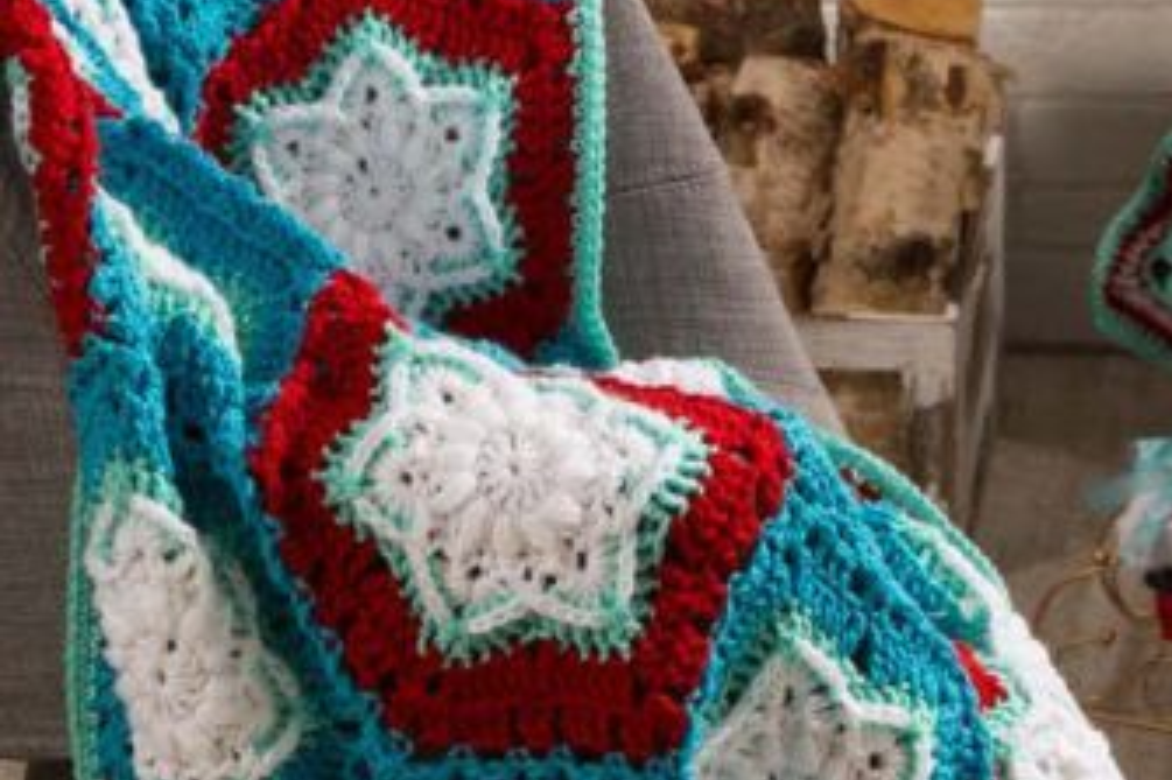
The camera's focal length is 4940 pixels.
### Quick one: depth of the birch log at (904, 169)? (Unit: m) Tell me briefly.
Somewhere near 4.63 m.

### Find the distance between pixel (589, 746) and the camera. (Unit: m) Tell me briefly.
Depth: 2.34 m.

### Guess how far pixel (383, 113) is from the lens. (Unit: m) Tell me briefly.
About 2.67 m from the camera.

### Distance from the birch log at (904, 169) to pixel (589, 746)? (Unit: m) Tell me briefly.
2.38 m or so.

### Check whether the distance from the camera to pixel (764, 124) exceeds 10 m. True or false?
false

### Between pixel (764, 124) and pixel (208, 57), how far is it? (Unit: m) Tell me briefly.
It comes to 2.12 m.

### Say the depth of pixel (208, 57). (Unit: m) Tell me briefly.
Roughly 2.64 m from the viewpoint.

